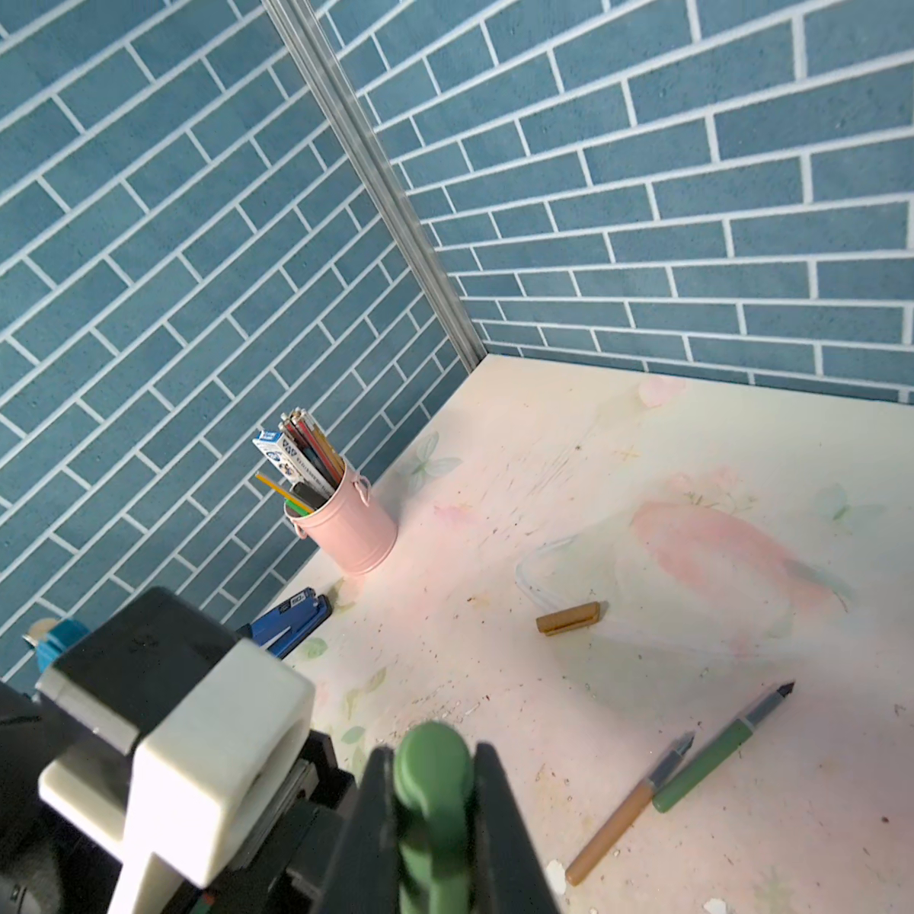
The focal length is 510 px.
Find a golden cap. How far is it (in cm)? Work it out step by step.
Pixel: (568, 618)
Endpoints: (538, 628), (600, 610)
Span in the image = √((600 - 538)² + (628 - 610)²) = 65 px
Real span ≈ 5.7 cm
Distance = focal length × real span / span in the image = 510 × 5.7 / 65 = 44.7 cm
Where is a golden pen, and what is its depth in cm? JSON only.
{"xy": [629, 809], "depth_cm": 35.3}
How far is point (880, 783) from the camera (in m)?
0.305
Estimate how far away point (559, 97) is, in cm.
46.7
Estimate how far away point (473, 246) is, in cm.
69.9
